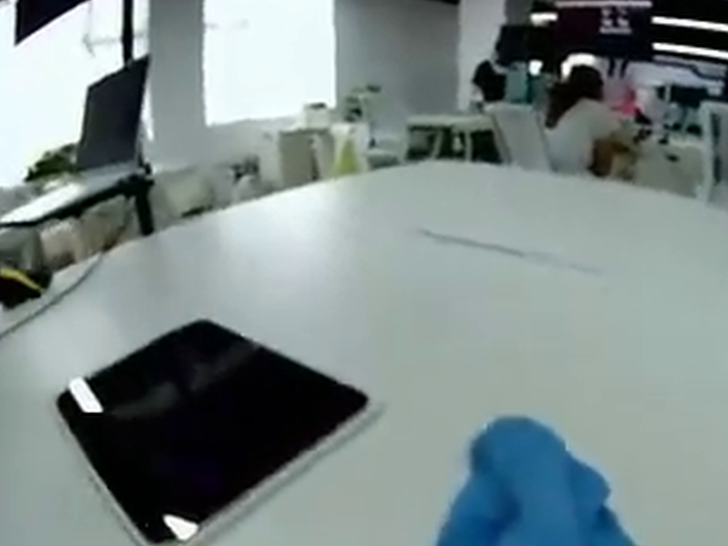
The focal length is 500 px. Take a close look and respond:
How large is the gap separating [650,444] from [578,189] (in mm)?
786

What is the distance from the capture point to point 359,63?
5.966 m

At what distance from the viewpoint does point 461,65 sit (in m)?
6.497

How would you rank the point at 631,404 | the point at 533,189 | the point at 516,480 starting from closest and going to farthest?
the point at 516,480, the point at 631,404, the point at 533,189

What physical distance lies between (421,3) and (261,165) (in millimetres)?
3331

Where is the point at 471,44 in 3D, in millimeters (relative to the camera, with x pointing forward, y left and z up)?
(6270, -1251, 3170)

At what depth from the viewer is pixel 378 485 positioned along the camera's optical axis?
23.3 centimetres

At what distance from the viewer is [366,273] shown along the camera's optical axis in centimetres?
53.0

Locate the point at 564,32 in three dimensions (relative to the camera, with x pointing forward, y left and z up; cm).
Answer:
(269.8, -110.5, 155.4)

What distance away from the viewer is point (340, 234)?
685mm

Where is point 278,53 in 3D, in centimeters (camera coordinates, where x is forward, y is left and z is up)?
(532.7, 107.2, 251.2)

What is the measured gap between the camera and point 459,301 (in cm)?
43.8

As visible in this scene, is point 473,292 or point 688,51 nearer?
point 473,292

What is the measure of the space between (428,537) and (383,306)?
0.851 ft

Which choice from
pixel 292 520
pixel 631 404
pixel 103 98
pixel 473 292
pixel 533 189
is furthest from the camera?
pixel 103 98

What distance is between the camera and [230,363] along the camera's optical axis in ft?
1.192

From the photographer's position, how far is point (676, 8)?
4543 mm

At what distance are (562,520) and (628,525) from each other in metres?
0.056

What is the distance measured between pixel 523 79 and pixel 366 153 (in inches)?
55.06

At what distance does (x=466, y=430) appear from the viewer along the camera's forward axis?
26.6 cm

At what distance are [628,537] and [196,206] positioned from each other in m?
5.325

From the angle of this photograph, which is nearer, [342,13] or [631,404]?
[631,404]
